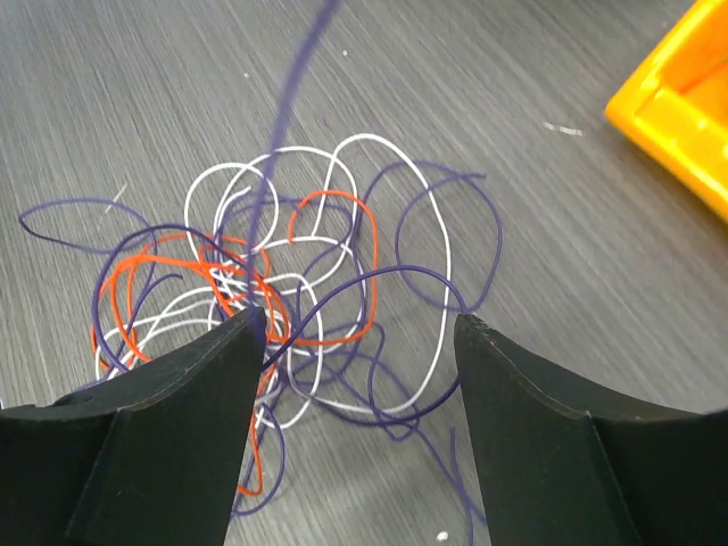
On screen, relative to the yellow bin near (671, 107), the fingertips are lower.
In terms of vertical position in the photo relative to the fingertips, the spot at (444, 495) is further down.
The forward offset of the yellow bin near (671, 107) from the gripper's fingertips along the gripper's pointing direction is 0.126 metres.
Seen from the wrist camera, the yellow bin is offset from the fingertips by 0.157 metres to the right.
